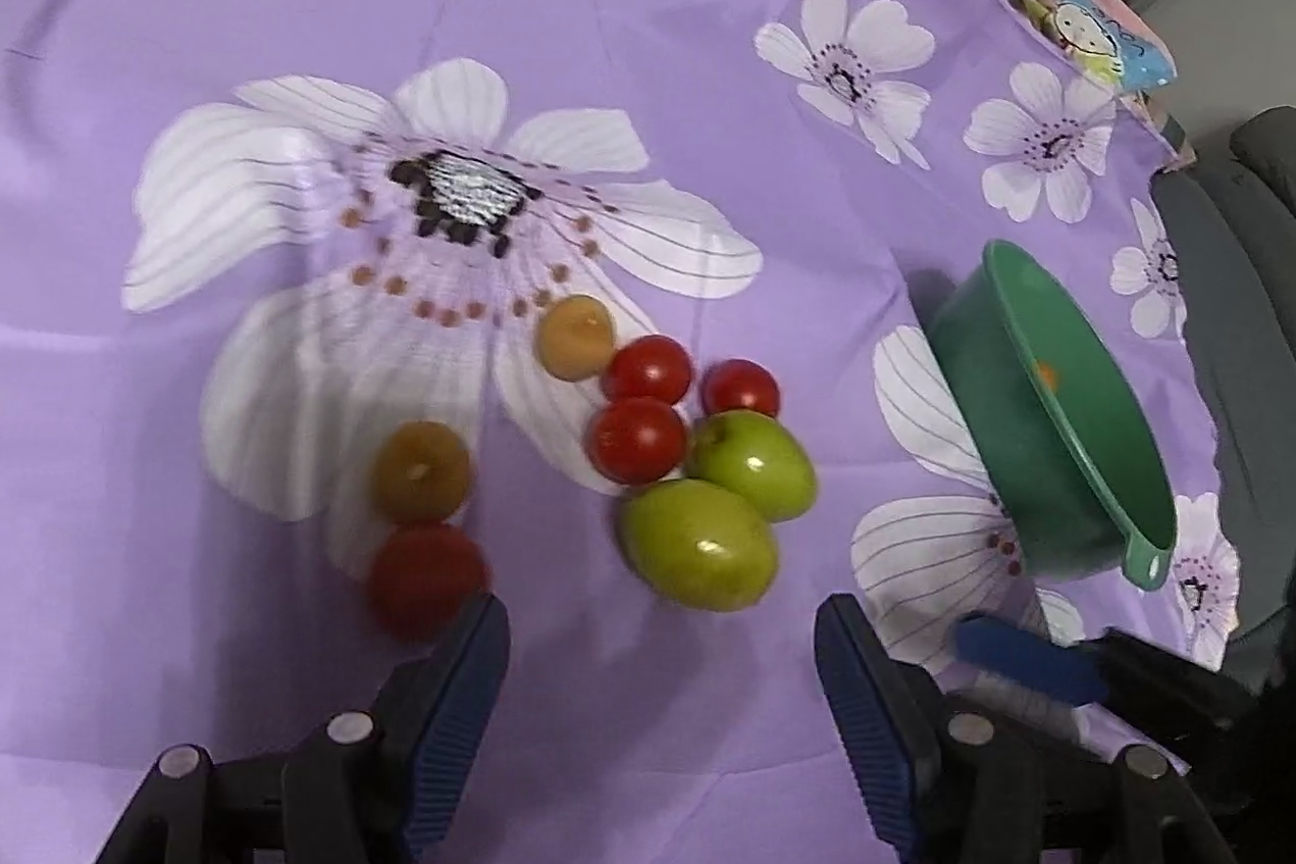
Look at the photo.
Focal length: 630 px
the depth at the red tomato @ column 423, row 579? Around 5.2 in
please estimate depth for the yellowish fruit @ column 574, row 335 Around 7.6 in
camera to the green bowl @ column 995, row 363 distance pls Around 10.1 in
More than 2.3 in wide: is that true of the yellowish fruit @ column 574, row 335? Nope
